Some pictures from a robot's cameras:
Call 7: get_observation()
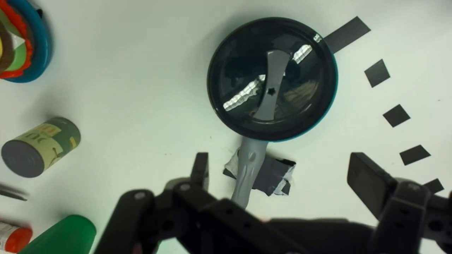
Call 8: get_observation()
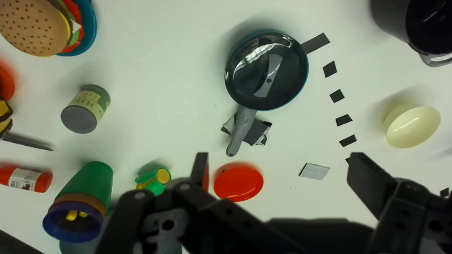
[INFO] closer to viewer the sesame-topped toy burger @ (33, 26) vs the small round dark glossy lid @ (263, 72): sesame-topped toy burger
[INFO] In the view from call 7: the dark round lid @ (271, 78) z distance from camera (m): 0.215
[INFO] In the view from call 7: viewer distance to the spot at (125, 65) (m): 0.268
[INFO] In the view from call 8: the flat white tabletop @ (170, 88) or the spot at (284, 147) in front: flat white tabletop @ (170, 88)
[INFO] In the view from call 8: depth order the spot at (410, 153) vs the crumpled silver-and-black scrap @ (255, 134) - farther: spot at (410, 153)
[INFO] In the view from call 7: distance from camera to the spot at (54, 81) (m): 0.285
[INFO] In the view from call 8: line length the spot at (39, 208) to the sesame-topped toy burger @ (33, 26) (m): 0.401
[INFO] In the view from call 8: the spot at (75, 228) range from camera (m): 0.400
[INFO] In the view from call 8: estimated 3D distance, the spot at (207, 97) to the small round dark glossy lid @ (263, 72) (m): 0.099
